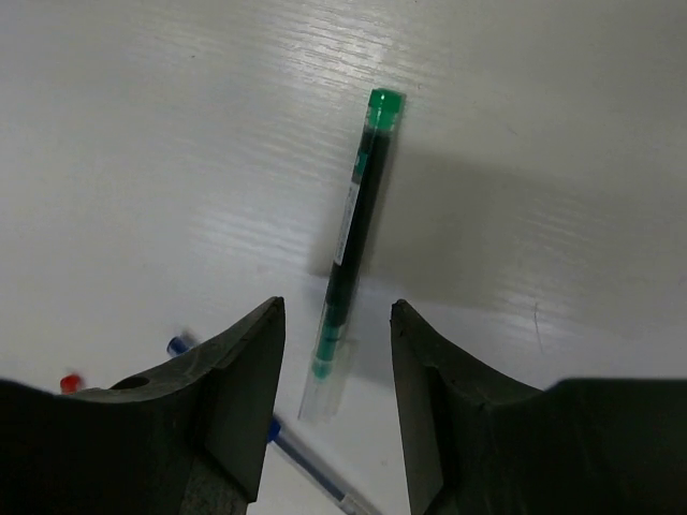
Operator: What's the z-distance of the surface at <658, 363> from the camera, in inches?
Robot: Approx. 5.7 inches
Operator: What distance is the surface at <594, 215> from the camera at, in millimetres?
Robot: Approx. 130 millimetres
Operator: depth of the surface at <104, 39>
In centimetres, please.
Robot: Approx. 14.3 centimetres
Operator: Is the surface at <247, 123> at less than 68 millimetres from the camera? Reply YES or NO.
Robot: NO
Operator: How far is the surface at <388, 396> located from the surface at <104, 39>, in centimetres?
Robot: Approx. 17.1 centimetres
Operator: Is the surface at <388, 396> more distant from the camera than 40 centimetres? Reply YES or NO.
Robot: NO
